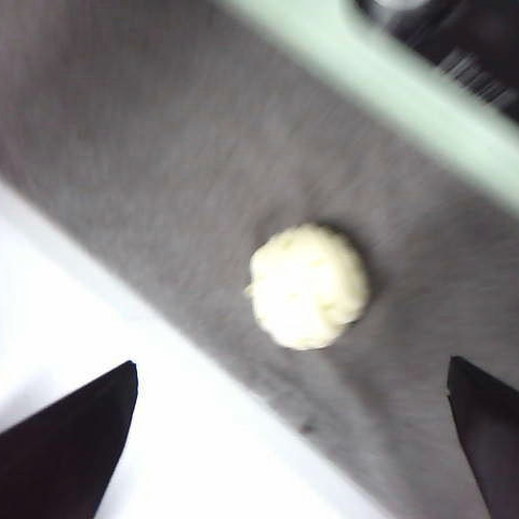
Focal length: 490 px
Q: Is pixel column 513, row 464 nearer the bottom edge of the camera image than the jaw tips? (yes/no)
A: Yes.
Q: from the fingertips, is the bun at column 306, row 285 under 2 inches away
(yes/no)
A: No.
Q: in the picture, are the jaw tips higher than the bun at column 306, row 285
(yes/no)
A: No.
